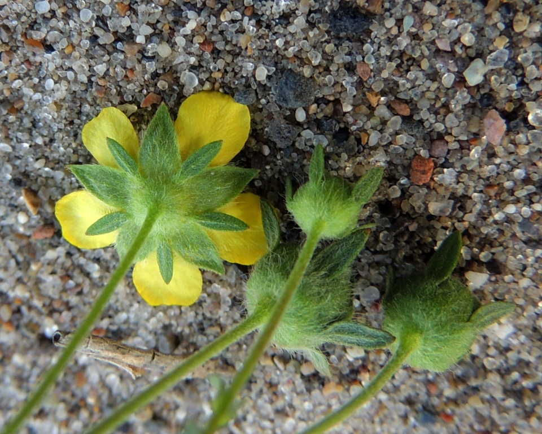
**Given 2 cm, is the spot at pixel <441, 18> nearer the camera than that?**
nope

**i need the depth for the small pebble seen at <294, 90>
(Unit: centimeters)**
5.3 cm from the camera.

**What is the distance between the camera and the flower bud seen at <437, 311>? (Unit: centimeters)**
It's roughly 5.1 cm from the lens.

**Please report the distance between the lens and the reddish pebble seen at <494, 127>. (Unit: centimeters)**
I'd say 5.1 cm.

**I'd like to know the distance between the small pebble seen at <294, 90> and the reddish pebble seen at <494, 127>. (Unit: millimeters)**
Looks like 14 mm.

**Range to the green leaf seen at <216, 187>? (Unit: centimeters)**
Approximately 5.2 cm.

